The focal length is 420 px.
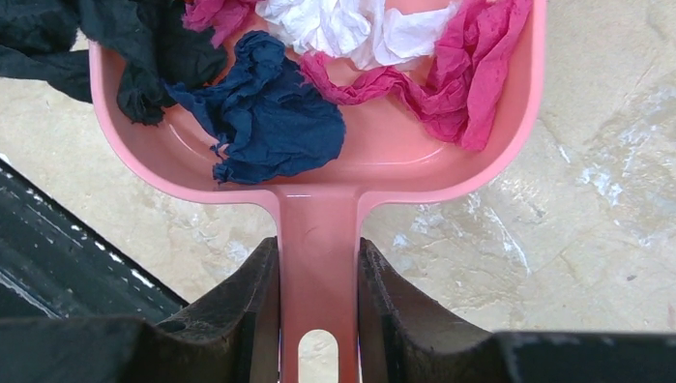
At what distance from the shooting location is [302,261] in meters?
0.129

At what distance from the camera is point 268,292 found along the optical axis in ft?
0.319

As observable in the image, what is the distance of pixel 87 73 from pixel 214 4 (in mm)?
44

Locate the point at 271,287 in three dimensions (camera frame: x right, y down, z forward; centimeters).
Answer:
(-1.6, 2.3, 10.1)

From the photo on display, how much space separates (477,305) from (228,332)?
0.237m

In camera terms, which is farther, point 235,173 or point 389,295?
point 235,173

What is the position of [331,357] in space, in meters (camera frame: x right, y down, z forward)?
(-0.005, 0.112, 0.282)

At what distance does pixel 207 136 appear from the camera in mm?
148

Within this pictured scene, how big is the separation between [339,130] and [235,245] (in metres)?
0.162

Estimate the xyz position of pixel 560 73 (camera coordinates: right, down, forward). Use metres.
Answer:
(0.131, -0.069, 0.252)

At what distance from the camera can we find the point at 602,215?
10.24 inches

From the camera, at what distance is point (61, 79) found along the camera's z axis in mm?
127

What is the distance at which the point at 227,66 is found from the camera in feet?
0.464

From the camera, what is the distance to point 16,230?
28.2cm

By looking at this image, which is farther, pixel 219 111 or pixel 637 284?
pixel 637 284

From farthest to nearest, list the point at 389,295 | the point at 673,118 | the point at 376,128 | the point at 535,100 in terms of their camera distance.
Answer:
the point at 673,118, the point at 376,128, the point at 535,100, the point at 389,295

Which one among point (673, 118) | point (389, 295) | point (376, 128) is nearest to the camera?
point (389, 295)

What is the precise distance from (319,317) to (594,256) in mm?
213

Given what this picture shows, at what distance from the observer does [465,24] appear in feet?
0.432

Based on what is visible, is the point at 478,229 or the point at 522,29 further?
the point at 478,229

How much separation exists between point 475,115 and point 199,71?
9.0cm

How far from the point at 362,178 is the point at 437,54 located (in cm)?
4.7

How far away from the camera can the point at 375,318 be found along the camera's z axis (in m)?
0.084
